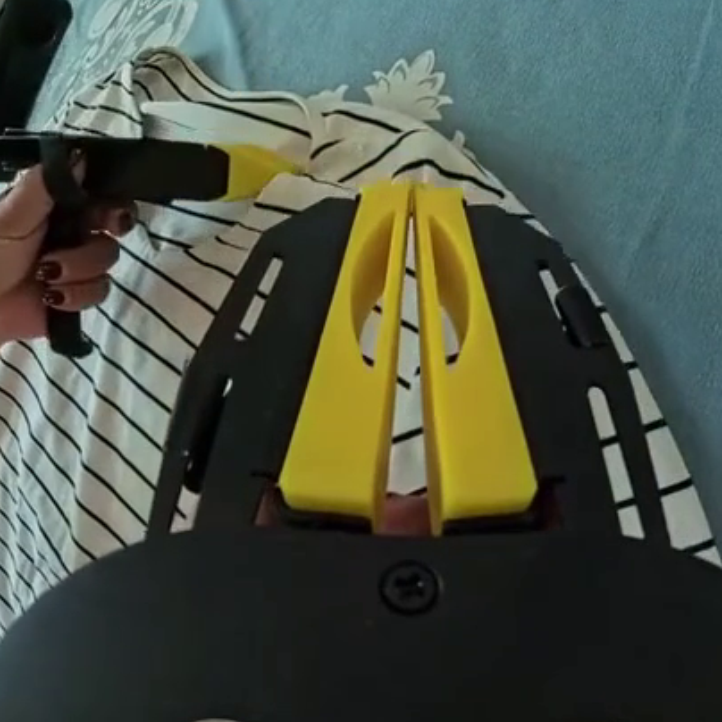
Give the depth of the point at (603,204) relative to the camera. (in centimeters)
Looks like 20.5 cm.

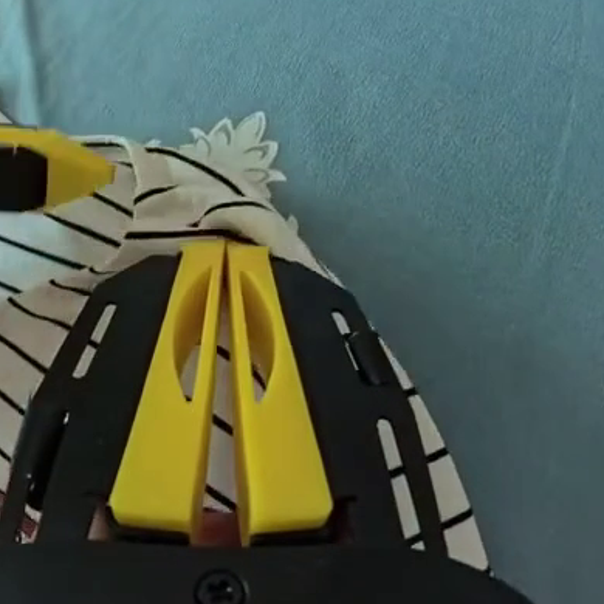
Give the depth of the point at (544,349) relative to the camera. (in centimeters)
Looks like 17.8 cm.

